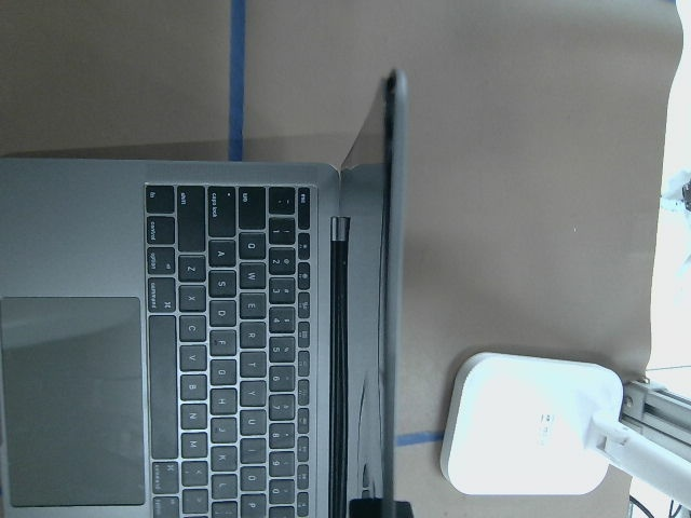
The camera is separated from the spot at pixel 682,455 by 0.425 meters.
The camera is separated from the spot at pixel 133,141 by 0.327 meters.
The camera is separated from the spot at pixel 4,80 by 0.300 meters.
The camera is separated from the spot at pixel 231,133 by 0.346 meters.
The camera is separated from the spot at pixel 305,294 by 0.360 meters.
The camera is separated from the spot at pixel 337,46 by 0.365 meters.
